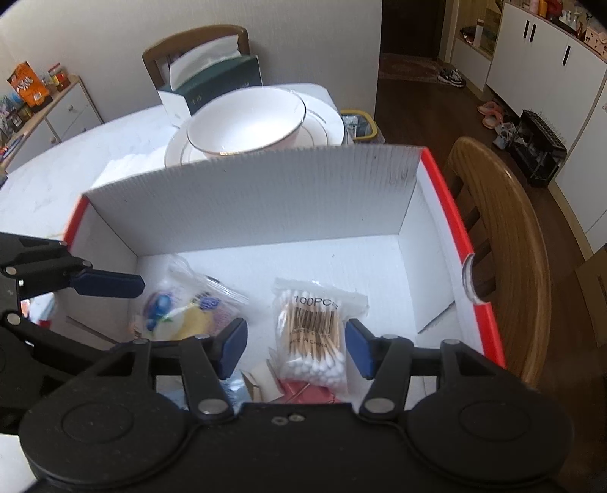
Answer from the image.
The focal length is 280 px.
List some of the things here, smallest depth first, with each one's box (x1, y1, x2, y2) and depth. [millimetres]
1. clear plastic zip bag: [131, 255, 248, 341], 197 mm
2. clear plastic zip bag: [273, 279, 368, 393], 200 mm
3. wooden chair: [443, 137, 551, 386], 245 mm
4. white cardboard box: [51, 145, 504, 370], 248 mm
5. white bowl: [187, 86, 306, 157], 272 mm
6. white plate: [165, 91, 346, 167], 299 mm
7. wooden chair: [142, 25, 250, 89], 780 mm
8. white cabinet: [61, 105, 101, 141], 908 mm
9. yellow trash bin: [340, 109, 385, 144], 1141 mm
10. pink slipper: [482, 110, 503, 129], 1525 mm
11. pink slipper: [477, 101, 504, 115], 1582 mm
12. white cabinet: [451, 38, 491, 91], 1639 mm

